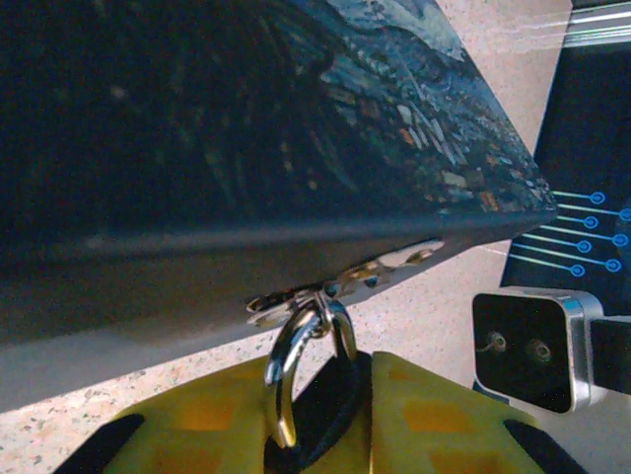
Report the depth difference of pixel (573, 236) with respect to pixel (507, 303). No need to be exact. 17 inches.
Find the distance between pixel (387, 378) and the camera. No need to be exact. 3 inches.
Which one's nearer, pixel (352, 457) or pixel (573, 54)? Pixel (352, 457).
